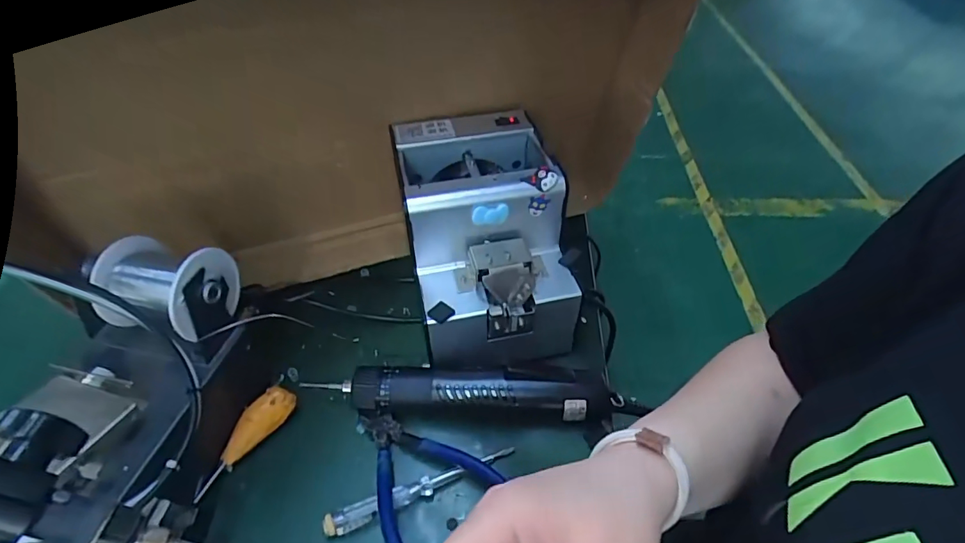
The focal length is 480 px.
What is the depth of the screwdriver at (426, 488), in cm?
34.3
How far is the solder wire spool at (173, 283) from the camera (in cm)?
34.5
